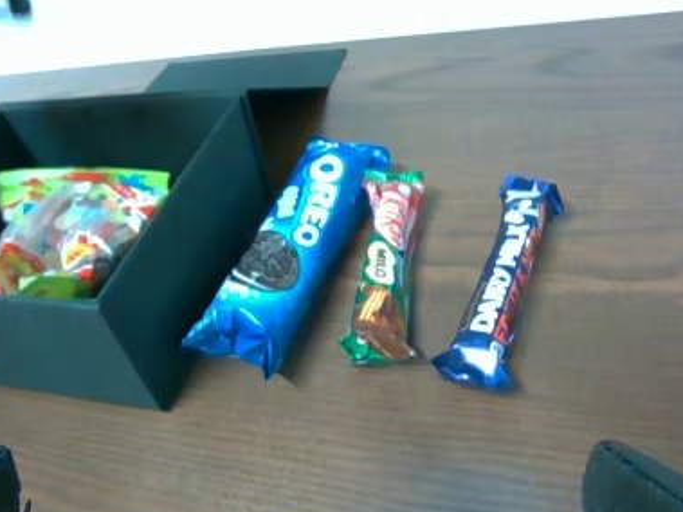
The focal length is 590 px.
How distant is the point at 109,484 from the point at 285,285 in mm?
123

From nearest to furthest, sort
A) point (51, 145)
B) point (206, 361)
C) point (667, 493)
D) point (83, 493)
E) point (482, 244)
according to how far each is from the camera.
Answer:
point (667, 493) < point (83, 493) < point (206, 361) < point (482, 244) < point (51, 145)

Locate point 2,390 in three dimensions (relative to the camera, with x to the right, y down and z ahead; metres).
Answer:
(-0.190, 0.075, 0.309)

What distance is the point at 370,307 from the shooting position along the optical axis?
0.281 metres

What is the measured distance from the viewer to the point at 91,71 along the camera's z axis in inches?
26.00

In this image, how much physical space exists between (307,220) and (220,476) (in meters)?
0.135

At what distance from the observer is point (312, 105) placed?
506 millimetres

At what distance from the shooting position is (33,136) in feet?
1.356

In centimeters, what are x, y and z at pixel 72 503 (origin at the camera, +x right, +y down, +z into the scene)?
(-12.2, 11.3, 25.2)

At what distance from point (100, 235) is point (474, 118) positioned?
0.925 ft

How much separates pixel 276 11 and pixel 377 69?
139 millimetres

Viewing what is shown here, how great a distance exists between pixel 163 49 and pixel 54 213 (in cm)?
36.2

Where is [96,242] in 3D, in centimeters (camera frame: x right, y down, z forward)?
(-15.0, -0.8, 34.6)

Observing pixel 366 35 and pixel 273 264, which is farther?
pixel 366 35

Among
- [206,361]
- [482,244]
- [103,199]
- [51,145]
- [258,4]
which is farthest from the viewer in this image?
[258,4]

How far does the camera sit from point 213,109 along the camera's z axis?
0.364 m

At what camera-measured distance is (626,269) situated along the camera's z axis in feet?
1.030

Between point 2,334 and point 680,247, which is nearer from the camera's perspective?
point 2,334

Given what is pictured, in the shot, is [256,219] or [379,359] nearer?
[379,359]

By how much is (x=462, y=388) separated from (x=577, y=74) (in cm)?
31.2

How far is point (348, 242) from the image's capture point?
14.19 inches

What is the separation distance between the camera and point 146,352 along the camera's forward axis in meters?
0.265

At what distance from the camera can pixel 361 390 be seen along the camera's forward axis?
10.97 inches
